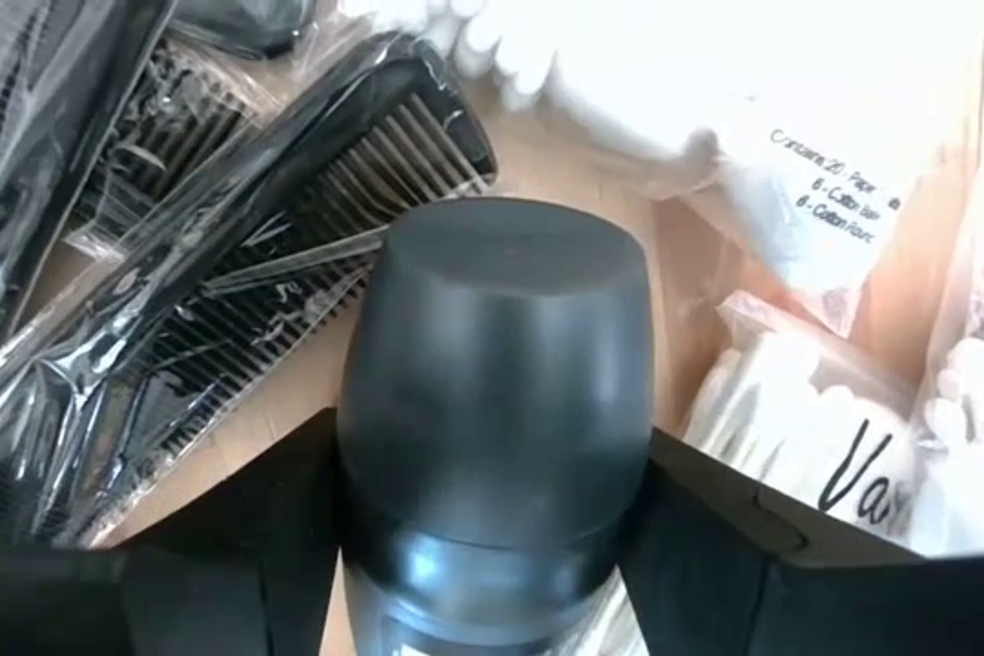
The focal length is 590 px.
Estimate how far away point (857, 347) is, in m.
0.118
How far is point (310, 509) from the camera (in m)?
0.077
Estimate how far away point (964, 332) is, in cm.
11.2
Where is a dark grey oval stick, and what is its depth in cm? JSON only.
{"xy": [492, 394], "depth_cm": 6.7}
